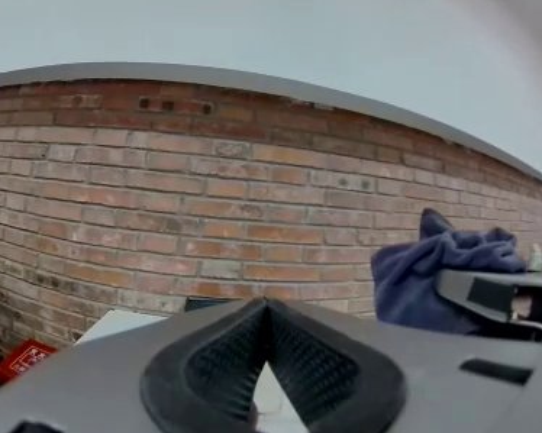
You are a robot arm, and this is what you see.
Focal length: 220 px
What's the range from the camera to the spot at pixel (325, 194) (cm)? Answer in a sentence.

The distance from the camera to the spot at pixel (325, 194) comes out to 66.9 cm.

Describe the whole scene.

A wide-angle view from a gripper camera shows a reddish-brown brick wall with a plain pale surface above it. Dark textured gripper fingers are in the foreground, and on the right a bluish cloth is bunched up by what looks like another gripper. A red object with white markings is at the lower left.

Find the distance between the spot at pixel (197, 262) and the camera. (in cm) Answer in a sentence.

From the viewpoint of this photo, the spot at pixel (197, 262) is 60.8 cm away.

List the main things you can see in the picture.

Brick wall, cloth, gripper fingers, red object, pale ceiling or upper wall

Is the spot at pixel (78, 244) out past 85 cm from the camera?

No.

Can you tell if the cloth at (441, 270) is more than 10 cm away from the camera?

Yes.

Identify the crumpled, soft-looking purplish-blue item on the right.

It is a piece of cloth, possibly a towel.

